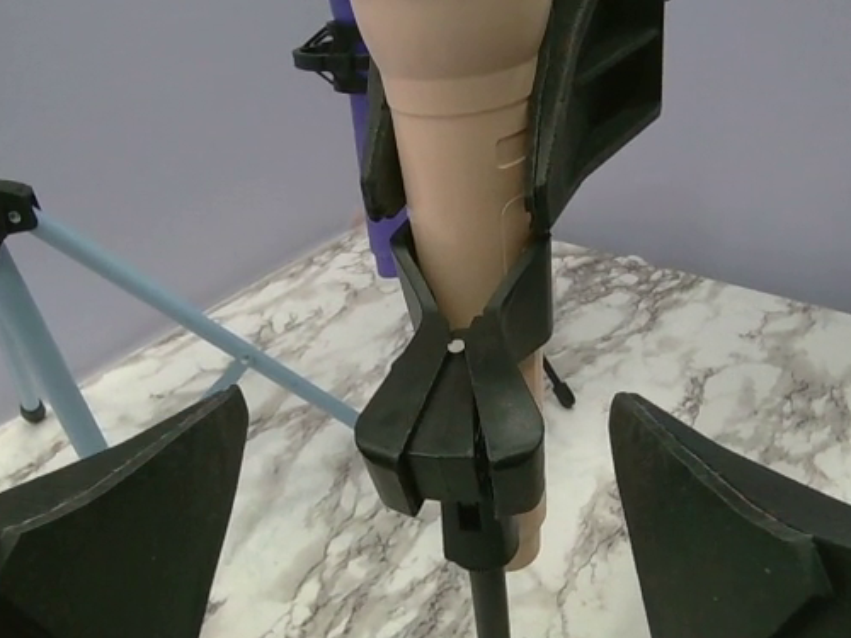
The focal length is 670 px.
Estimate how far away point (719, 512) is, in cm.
8.9
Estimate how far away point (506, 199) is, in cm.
16.1
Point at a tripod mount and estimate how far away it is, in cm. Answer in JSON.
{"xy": [448, 431], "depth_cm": 13.9}
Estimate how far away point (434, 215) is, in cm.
16.3
